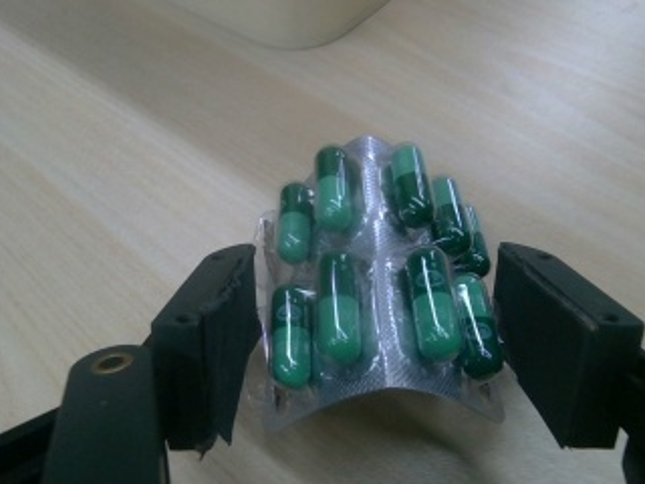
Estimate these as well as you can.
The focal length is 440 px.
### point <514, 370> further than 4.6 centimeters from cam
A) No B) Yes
B) Yes

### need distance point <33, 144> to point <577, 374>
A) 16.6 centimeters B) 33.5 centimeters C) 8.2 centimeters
A) 16.6 centimeters

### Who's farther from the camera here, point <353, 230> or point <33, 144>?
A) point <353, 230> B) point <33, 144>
B) point <33, 144>

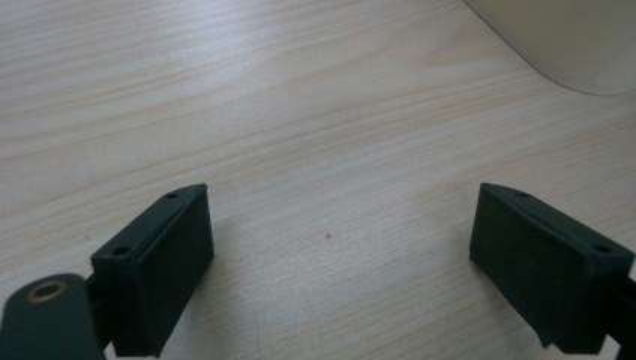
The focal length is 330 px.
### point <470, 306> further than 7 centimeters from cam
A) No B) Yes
B) Yes

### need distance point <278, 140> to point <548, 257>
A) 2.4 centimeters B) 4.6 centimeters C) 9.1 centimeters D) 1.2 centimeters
C) 9.1 centimeters

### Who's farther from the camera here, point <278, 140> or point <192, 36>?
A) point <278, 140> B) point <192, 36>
B) point <192, 36>

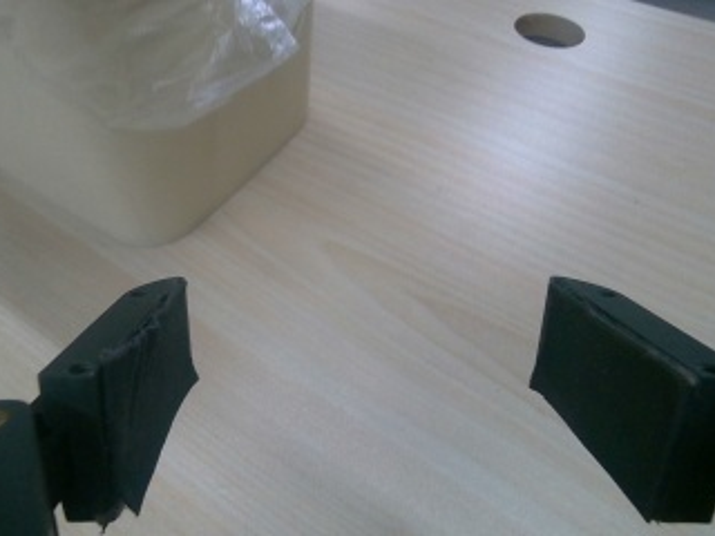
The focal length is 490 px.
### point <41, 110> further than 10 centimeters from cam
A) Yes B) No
A) Yes

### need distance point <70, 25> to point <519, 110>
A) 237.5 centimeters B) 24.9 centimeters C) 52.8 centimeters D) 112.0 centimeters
B) 24.9 centimeters

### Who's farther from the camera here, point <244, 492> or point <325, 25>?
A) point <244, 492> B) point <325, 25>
B) point <325, 25>

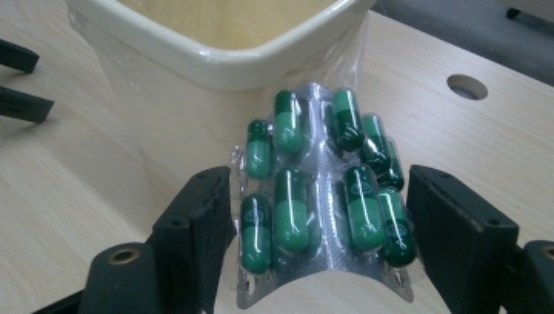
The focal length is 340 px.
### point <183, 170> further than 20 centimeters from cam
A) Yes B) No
A) Yes

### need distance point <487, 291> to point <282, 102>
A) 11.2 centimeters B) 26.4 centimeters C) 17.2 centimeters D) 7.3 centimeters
D) 7.3 centimeters

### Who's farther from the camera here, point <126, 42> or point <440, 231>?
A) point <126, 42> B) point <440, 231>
A) point <126, 42>

